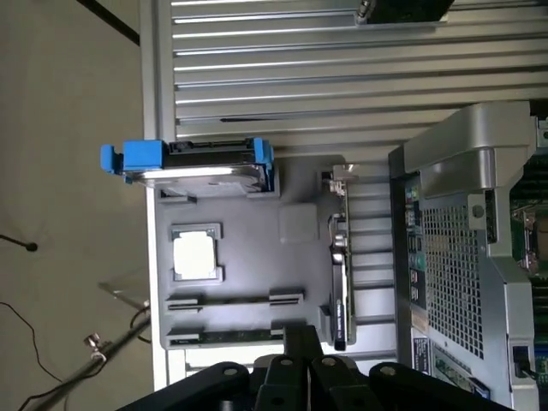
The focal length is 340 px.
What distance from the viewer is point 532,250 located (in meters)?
0.361

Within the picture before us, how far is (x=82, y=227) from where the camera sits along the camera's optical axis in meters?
1.230

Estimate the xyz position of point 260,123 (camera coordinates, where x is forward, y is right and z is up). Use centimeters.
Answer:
(39.0, -1.5, 9.9)

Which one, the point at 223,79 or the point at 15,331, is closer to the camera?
the point at 223,79

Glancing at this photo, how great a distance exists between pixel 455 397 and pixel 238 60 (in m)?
0.391

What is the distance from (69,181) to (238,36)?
111.1cm

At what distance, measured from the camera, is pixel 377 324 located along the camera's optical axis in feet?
1.241

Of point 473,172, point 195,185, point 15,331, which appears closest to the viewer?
point 473,172

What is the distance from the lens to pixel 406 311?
0.363 metres

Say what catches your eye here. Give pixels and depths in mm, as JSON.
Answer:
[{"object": "blue caddy", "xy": [198, 163], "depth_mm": 230}, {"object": "thin strip", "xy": [224, 340], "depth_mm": 355}, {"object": "processor chip", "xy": [196, 254], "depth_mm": 360}, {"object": "green expansion card", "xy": [342, 256], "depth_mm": 298}]

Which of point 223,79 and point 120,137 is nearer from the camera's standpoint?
point 223,79

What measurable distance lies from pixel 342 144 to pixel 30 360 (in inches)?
54.96

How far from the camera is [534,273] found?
1.183 ft

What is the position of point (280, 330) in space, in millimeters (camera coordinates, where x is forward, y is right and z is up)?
(353, 7, -127)

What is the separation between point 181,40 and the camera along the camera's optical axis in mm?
396

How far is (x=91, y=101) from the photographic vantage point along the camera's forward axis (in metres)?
1.260

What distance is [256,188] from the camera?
12.76 inches

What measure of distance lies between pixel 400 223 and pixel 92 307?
47.49 inches
